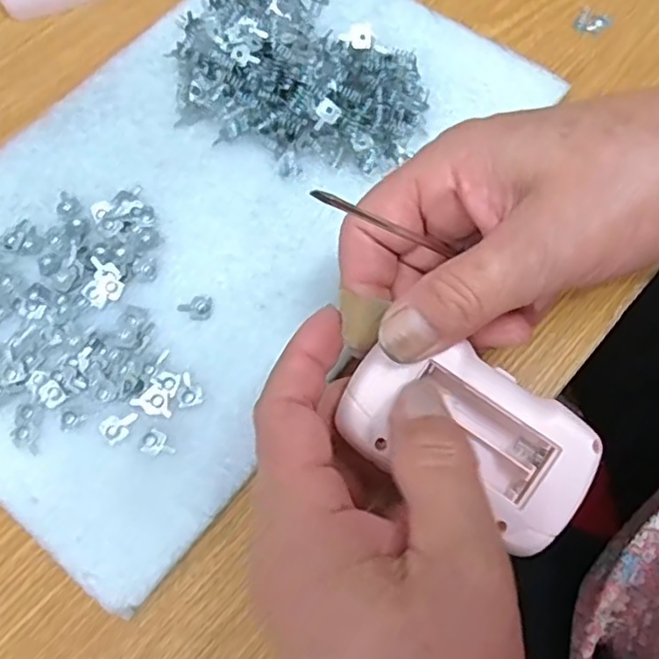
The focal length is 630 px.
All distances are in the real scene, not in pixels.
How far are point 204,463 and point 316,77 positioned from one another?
18.0 centimetres

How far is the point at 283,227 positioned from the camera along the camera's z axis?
282 mm

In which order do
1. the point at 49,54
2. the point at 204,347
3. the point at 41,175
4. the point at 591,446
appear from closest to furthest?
the point at 591,446, the point at 204,347, the point at 41,175, the point at 49,54

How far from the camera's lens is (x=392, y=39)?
12.78 inches

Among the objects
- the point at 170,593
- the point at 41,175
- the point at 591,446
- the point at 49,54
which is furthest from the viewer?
the point at 49,54

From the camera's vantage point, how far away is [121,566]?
0.23 metres

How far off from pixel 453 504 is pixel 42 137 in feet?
0.85

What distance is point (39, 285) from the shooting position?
274 millimetres

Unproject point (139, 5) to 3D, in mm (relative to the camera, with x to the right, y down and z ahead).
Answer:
(-101, -173, 340)

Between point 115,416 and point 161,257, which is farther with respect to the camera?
point 161,257

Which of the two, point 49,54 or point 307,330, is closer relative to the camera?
point 307,330

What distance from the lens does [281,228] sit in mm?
282

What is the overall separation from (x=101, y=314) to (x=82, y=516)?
82mm

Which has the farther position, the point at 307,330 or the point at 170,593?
the point at 170,593

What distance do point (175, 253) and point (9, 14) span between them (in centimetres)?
17.6

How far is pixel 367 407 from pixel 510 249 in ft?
0.23

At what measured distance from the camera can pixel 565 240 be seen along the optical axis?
6.98 inches

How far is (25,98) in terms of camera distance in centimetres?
32.3

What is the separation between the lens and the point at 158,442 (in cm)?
25.0

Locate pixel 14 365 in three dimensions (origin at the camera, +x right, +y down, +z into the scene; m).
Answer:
(-0.127, 0.015, 0.260)

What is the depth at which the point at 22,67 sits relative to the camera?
33.0 cm

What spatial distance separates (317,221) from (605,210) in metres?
0.14

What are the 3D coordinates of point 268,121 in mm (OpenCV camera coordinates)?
(-28, -97, 293)
